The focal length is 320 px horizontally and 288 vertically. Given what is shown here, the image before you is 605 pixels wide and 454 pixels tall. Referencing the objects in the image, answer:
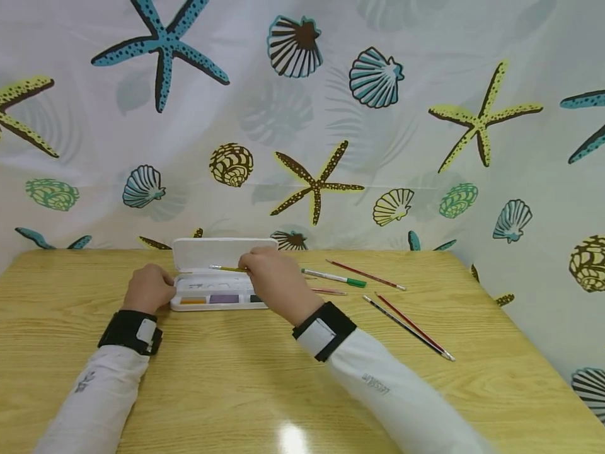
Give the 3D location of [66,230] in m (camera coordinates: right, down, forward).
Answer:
(-0.486, 0.008, 0.622)

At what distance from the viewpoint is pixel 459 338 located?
23.30 inches

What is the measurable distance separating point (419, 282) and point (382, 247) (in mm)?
128

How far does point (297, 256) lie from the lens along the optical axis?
0.738m

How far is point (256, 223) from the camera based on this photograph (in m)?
0.685

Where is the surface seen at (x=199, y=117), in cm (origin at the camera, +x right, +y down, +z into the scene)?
(-17.4, -20.4, 52.2)

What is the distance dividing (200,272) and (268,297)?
10.39 inches

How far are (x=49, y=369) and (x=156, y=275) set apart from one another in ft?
0.676

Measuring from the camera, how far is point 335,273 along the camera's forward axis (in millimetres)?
695

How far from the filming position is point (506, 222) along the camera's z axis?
647 mm

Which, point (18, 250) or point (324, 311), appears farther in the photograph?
point (18, 250)

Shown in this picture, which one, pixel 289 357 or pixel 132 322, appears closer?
pixel 132 322

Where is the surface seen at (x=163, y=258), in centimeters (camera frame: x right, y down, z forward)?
(-31.4, 7.9, 69.3)

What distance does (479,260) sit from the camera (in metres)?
0.730

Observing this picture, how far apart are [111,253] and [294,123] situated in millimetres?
494

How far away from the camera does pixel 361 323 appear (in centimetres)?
59.3

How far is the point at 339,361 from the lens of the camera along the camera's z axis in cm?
38.6

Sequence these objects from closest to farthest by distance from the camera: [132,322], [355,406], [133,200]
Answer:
[132,322] < [355,406] < [133,200]

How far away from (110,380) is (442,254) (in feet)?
2.441

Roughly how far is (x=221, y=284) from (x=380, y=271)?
35.2 cm

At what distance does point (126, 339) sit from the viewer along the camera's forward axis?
40.2 cm

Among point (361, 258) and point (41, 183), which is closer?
point (41, 183)

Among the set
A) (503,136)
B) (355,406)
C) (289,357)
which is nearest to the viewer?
(355,406)
